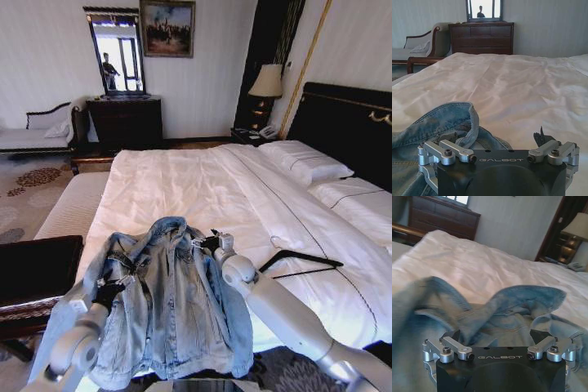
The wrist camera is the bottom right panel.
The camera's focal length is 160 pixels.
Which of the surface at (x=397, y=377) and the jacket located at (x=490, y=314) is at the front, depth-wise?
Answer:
Going with the surface at (x=397, y=377).
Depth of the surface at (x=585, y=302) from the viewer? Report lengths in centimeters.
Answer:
I'd say 89.8 centimeters.
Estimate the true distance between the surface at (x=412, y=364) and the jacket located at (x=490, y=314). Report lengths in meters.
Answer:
~0.236 meters
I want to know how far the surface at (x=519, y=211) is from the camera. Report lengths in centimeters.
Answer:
Roughly 335.8 centimeters from the viewpoint.
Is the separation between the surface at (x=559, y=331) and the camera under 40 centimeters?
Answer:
No
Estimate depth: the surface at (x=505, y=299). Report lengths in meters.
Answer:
Estimated at 0.512 meters.
